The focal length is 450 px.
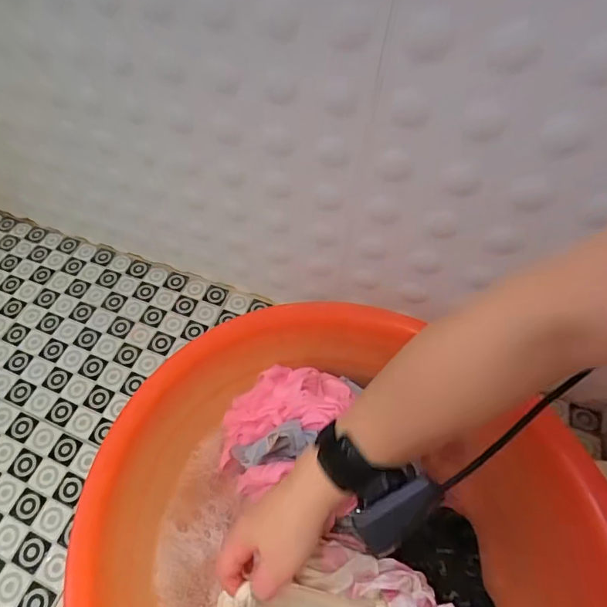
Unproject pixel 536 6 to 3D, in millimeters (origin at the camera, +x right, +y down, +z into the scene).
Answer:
(154, -201, 321)

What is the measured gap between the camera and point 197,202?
603 millimetres

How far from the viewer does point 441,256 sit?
53.0 cm

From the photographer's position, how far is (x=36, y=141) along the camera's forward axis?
605 mm

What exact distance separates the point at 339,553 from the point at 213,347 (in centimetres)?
24.3

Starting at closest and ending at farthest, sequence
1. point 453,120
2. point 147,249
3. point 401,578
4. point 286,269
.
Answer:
1. point 453,120
2. point 401,578
3. point 286,269
4. point 147,249

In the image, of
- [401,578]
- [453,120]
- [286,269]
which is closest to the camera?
[453,120]

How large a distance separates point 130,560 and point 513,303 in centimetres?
43.3

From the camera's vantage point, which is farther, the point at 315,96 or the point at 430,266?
the point at 430,266

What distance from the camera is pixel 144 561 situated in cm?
47.0

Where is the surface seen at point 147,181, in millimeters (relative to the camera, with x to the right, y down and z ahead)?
(-221, -172, 601)

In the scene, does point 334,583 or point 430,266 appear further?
point 430,266

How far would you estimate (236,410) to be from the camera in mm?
557

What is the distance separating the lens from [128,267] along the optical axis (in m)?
0.763

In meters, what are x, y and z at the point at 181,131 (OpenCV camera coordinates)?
(-0.145, -0.204, 0.507)

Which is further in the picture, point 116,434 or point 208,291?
point 208,291

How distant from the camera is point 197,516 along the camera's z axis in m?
0.515

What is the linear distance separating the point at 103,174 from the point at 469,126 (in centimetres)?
47.8

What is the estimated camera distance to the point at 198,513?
1.695 feet

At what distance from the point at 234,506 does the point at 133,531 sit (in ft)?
0.385

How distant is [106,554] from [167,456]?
11.8cm

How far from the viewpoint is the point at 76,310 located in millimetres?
698

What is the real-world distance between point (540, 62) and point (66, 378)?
2.162ft
